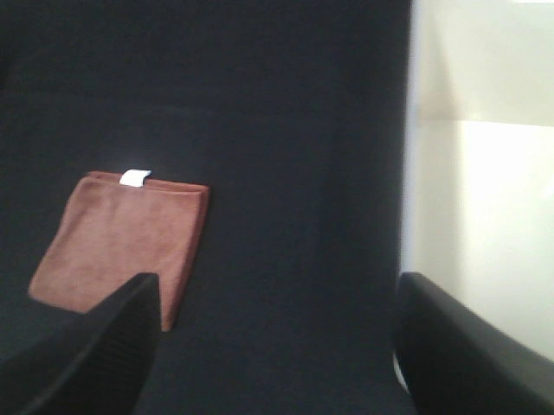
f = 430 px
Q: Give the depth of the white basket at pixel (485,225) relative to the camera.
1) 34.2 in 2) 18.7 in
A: 2
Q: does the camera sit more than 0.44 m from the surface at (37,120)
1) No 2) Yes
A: 2
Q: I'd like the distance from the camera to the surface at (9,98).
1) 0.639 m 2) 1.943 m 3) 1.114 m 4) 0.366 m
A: 1
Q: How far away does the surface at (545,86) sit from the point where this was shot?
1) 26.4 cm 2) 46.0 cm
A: 2
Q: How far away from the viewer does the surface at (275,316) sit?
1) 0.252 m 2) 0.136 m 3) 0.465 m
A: 3
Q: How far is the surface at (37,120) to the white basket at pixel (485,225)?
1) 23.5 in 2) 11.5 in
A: 1
